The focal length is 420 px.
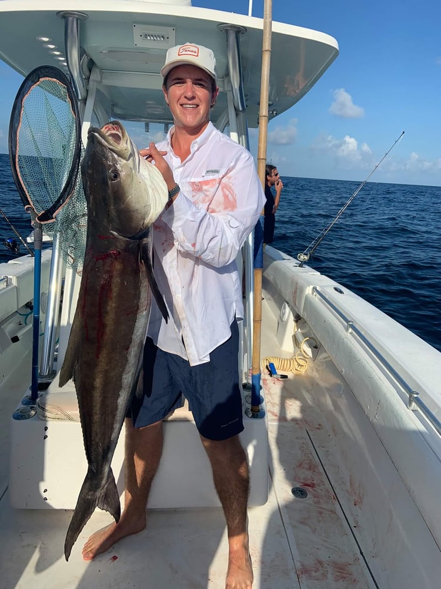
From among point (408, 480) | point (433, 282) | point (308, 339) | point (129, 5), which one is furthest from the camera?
point (433, 282)

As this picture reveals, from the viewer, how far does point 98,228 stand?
1.75 metres

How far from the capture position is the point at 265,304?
6723 mm

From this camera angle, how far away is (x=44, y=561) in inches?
93.6

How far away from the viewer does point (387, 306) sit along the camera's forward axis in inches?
379

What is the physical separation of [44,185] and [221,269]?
1365mm

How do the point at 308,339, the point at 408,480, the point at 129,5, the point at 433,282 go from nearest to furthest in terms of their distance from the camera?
the point at 408,480 < the point at 129,5 < the point at 308,339 < the point at 433,282

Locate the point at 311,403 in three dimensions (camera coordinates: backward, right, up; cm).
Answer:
(-416, 91, -108)

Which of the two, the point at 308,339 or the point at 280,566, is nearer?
the point at 280,566

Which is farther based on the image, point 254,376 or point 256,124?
point 256,124

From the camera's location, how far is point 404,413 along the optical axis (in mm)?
2303

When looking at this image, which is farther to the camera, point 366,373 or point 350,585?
point 366,373

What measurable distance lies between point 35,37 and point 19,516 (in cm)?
322

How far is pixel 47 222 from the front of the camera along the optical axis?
241 centimetres

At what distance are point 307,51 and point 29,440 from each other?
10.4 ft

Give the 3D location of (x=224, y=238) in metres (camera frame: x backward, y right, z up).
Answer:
(-1.81, 0.02, 0.24)

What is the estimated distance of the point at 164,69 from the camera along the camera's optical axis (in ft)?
7.03

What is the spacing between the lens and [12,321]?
4730 millimetres

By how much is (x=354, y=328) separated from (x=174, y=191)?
225 cm

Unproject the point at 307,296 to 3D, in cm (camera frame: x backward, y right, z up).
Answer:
(-464, 96, -2)

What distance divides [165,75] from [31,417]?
216 centimetres

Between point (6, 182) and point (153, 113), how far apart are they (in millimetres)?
28035

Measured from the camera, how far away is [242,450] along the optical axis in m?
2.39
